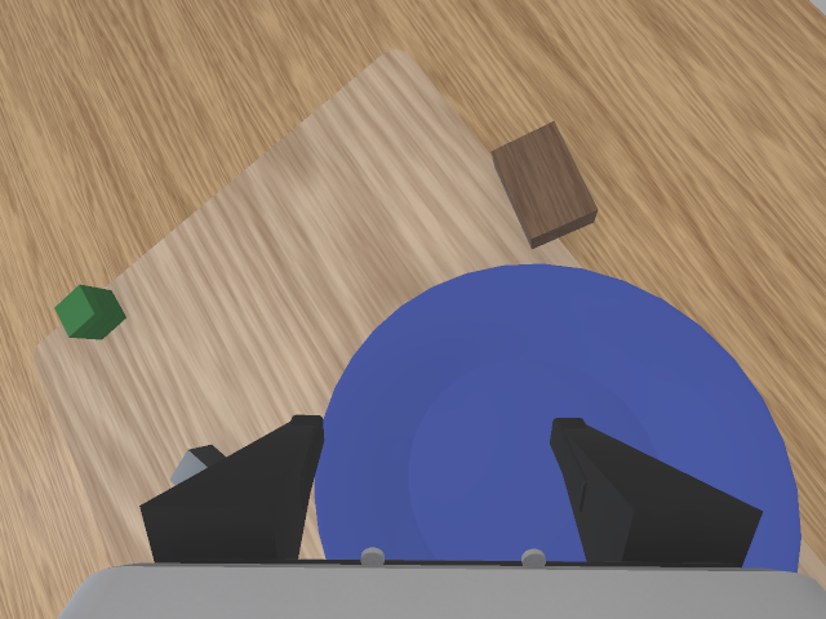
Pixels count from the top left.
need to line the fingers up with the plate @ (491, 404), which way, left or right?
Right.
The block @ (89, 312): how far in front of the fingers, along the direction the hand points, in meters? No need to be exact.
About 0.17 meters.
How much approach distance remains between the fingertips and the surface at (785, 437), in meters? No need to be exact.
About 0.06 meters.
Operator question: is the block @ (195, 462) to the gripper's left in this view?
Yes.
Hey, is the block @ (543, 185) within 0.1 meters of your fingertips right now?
No.
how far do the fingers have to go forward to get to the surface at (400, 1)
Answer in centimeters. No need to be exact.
About 25 centimeters.
